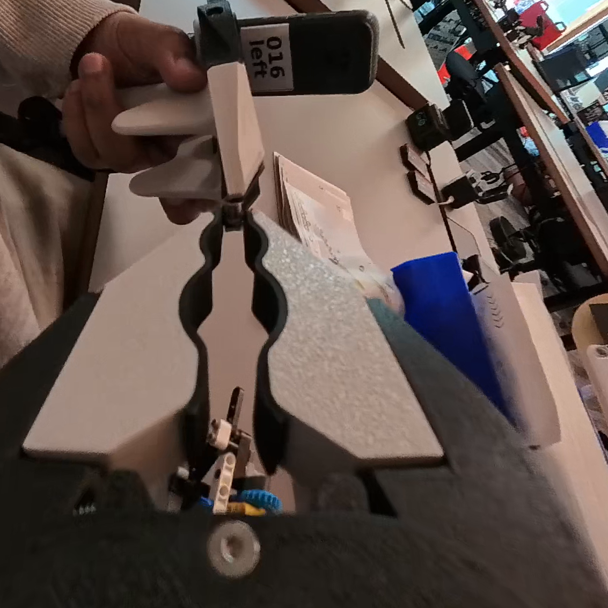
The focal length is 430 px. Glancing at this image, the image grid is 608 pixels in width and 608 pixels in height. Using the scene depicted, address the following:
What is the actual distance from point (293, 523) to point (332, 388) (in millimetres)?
26

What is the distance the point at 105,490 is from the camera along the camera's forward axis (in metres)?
0.06

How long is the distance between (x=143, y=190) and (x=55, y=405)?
0.14 m

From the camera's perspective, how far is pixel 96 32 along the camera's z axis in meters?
0.20

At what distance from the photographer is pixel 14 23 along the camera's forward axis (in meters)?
0.21

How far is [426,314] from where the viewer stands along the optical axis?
1.530ft

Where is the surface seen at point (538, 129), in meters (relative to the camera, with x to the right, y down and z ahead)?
(1.080, -0.853, 2.160)

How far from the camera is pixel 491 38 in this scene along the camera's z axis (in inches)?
92.29

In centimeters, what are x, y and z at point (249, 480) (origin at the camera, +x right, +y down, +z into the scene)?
(-3.5, 9.8, 26.1)

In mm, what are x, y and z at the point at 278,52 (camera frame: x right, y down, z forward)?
(-16, -152, 242)

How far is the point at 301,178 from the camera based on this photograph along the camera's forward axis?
0.49m

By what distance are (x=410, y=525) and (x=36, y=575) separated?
4.4 centimetres

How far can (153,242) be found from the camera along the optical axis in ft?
1.01

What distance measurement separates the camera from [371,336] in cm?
8.9

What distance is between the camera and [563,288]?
2299mm
